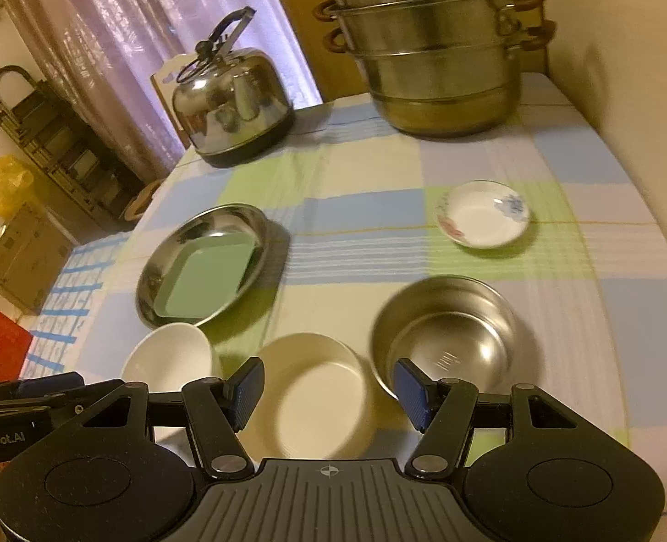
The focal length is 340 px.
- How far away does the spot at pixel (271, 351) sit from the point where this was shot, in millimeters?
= 284
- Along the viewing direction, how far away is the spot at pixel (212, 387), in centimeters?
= 9.1
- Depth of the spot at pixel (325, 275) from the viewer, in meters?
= 0.379
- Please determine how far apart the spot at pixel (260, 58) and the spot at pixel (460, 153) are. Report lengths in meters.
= 0.404
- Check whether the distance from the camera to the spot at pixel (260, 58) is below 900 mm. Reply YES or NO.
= YES
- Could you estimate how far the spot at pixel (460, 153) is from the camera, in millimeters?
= 440
